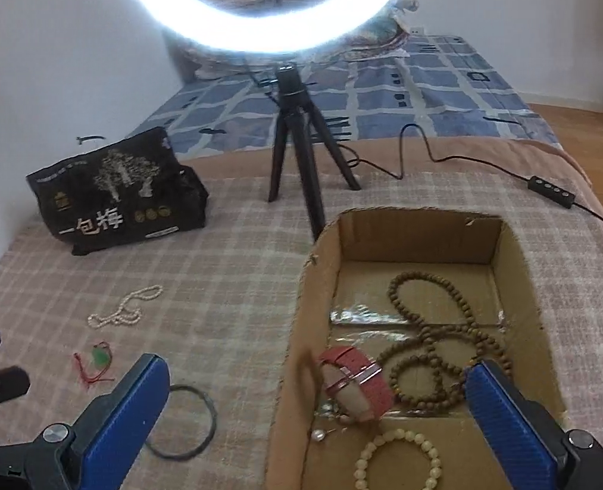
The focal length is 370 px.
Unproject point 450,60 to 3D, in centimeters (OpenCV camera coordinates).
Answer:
(46.7, -58.8, 98.4)

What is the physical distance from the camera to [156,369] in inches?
3.89

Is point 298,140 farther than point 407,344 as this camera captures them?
Yes

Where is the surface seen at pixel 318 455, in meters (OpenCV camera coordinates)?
(0.011, 0.152, 0.234)

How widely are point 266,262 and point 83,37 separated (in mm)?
789

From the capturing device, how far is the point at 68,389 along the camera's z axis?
0.310 meters

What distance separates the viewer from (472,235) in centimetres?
32.2

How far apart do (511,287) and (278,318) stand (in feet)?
0.710

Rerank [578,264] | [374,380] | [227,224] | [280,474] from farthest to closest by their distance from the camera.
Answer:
[227,224] → [578,264] → [374,380] → [280,474]

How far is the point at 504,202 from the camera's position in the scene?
41.2 cm

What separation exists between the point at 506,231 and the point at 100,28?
1.009 m

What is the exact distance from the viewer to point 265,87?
0.941 m

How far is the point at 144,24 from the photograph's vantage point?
90.8 cm

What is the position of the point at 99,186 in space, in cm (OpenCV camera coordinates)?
(-26.8, -7.8, 42.7)

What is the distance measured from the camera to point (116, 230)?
461mm

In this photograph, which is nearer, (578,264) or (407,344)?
(407,344)

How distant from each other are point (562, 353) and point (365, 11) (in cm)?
34.7

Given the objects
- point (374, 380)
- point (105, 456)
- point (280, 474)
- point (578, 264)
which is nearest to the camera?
point (105, 456)

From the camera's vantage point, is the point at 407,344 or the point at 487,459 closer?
the point at 487,459

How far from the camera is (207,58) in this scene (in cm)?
106.9

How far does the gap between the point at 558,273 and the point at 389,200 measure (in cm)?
22.6

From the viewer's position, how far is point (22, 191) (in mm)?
580

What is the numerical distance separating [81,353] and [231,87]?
889 mm
